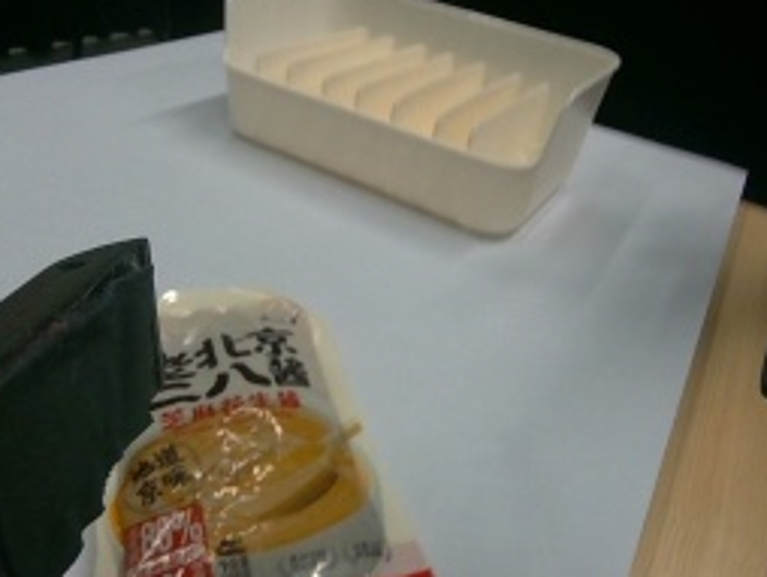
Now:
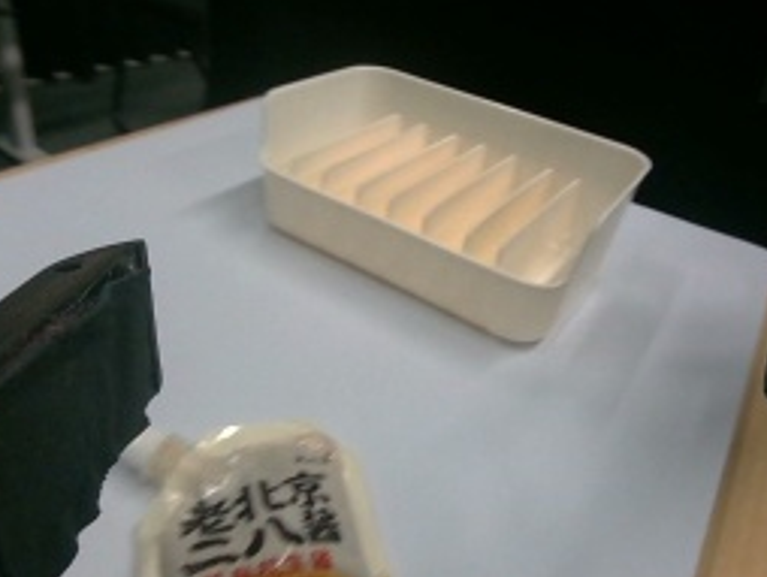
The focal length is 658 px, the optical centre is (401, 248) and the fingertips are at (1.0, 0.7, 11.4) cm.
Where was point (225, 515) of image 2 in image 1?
[186, 365]
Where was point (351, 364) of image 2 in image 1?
[319, 248]
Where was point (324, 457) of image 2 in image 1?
[291, 319]
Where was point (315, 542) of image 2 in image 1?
[282, 384]
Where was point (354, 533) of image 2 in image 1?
[323, 383]
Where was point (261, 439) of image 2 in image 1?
[222, 301]
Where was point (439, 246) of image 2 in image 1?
[408, 132]
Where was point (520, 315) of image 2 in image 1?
[492, 204]
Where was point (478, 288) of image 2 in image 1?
[449, 177]
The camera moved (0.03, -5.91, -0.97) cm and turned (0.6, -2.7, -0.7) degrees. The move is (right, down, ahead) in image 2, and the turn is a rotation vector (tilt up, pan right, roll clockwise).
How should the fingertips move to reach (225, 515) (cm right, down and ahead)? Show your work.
Match in image 1: (186, 365)
Lens distortion: small
With the camera's turn undone = (186, 365) rotated by (-0.6, 2.7, 0.7) degrees = (218, 368)
Disparity in y = 368 − 515 = -147 px
Pixels from centre = 368 − 248 = 120 px
Depth = (focal length × move down − pixels from centre × move ahead) / disparity = (658 × (-5.91) − 120 × (-0.97)) / (-147) = (-3888.78 − (-116.4)) / (-147) = -3772.38 / (-147) = 25.7 cm
Right of the camera = (x − centre x) × depth / focal length = (225 − 401) × 25.7 / 658 = -6.9 cm
Down from the camera = (y − centre y) × depth / focal length = (515 − 248) × 25.7 / 658 = 10.4 cm
Offset = (right, down, depth) − fingertips = (-6.9, 10.4, 25.7) − (1.0, 0.7, 11.4) = (-7.9, 9.7, 14.3) cm
Would the fingertips close on that exact spot? no
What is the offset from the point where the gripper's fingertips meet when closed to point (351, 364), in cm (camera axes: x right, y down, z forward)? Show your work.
Match in image 1: (319, 248)
Lens distortion: small
With the camera's turn undone = (319, 248) rotated by (-0.6, 2.7, 0.7) degrees = (350, 254)
Disparity in y = 254 − 364 = -110 px
Pixels from centre = 254 − 248 = 6 px
Depth = (focal length × move down − pixels from centre × move ahead) / disparity = (658 × (-5.91) − 6 × (-0.97)) / (-110) = (-3888.78 − (-5.82)) / (-110) = -3882.96 / (-110) = 35.3 cm
Right of the camera = (x − centre x) × depth / focal length = (351 − 401) × 35.3 / 658 = -2.7 cm
Down from the camera = (y − centre y) × depth / focal length = (364 − 248) × 35.3 / 658 = 6.2 cm
Offset = (right, down, depth) − fingertips = (-2.7, 6.2, 35.3) − (1.0, 0.7, 11.4) = (-3.7, 5.5, 23.9) cm
Would the fingertips close on that exact spot? no
